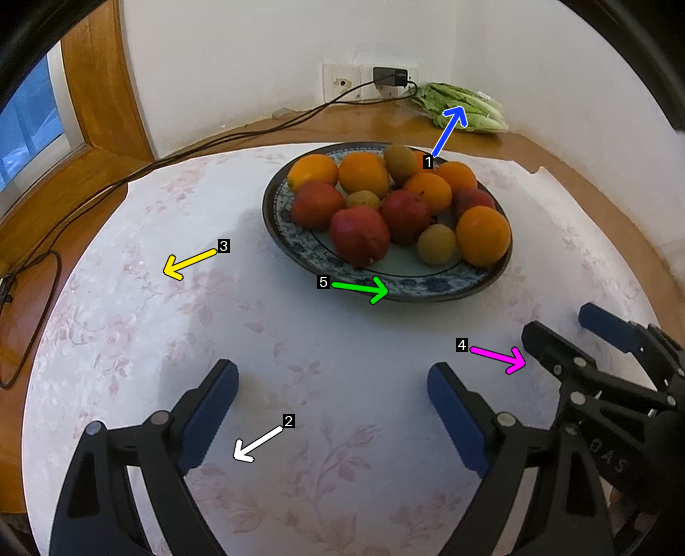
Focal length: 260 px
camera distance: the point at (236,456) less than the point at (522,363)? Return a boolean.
True
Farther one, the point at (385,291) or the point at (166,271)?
The point at (166,271).
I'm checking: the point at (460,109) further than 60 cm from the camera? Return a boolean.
False
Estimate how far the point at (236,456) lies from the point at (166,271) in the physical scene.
12.8 cm.
